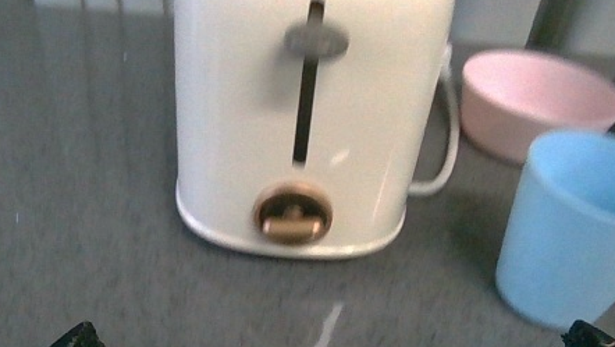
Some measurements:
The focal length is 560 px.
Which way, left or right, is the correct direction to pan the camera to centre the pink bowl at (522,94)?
Right

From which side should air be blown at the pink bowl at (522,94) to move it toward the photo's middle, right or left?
Right

